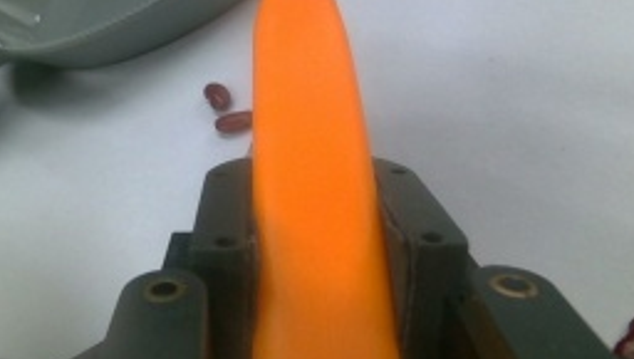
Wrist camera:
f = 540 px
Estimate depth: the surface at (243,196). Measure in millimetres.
89
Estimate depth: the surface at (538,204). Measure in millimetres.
150
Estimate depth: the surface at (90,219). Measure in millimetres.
197
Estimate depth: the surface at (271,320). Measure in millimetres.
76
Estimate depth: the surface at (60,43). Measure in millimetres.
213
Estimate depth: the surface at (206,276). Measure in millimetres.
73
